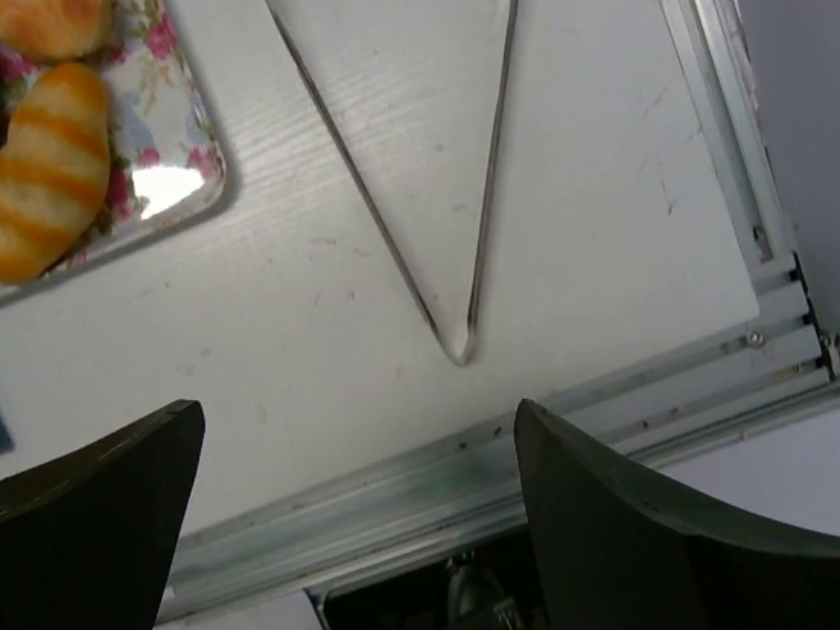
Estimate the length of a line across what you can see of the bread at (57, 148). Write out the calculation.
Real size ≈ 12.8 cm
Edges: (17, 283), (83, 66)
Apparent size = √((83 − 17)² + (283 − 66)²) = 227 px
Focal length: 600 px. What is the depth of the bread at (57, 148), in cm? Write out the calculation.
Distance from the camera = focal length × real size ÷ apparent size = 600 × 12.8 ÷ 227 = 33.8 cm
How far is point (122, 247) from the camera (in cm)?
36.6
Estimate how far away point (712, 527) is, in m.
0.07
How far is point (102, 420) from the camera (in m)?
0.38
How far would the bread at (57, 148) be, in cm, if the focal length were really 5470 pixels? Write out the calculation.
Distance from the camera = focal length × real size ÷ apparent size = 5470 × 12.8 ÷ 227 = 308.4 cm
